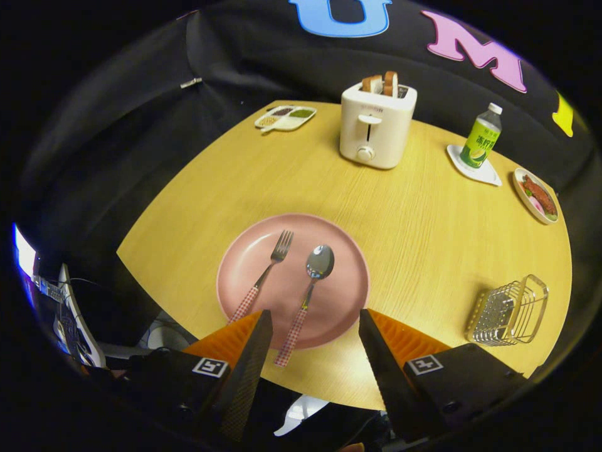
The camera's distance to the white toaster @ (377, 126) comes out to 0.30 m.
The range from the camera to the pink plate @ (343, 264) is 0.27 m.
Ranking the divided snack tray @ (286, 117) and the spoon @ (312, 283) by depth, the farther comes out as the divided snack tray.
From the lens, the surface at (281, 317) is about 0.24 m away.
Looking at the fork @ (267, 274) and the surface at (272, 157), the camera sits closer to the fork @ (267, 274).
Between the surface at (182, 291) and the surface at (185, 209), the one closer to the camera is the surface at (182, 291).
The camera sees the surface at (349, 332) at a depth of 0.22 m.
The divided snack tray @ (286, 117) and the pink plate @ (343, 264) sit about 0.55 m from each other.
